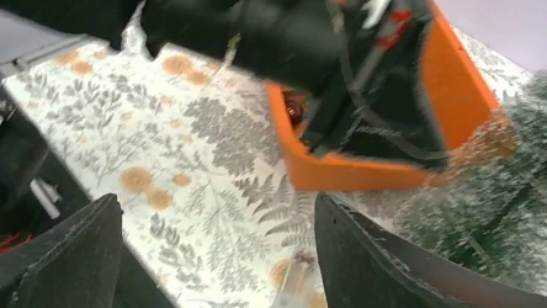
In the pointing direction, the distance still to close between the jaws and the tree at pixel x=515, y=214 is 3.4in.
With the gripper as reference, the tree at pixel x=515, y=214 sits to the right.
